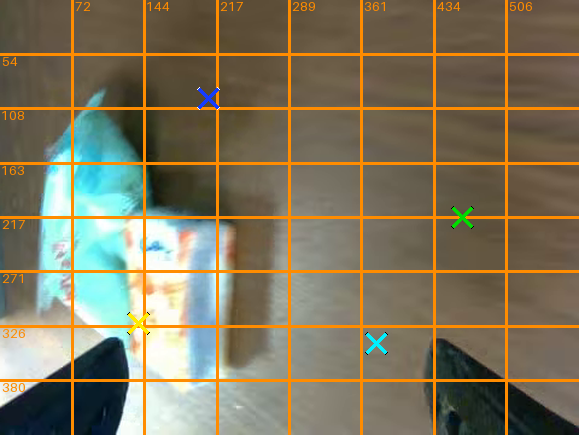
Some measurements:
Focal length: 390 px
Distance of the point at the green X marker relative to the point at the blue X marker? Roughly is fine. approximately 0.12 m
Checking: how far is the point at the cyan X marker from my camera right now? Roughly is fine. approximately 0.14 m
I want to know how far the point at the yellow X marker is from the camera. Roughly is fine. approximately 0.19 m
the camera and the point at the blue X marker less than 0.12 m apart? no
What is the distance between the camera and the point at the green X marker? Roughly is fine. approximately 0.12 m
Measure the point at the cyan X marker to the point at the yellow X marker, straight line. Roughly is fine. approximately 0.12 m
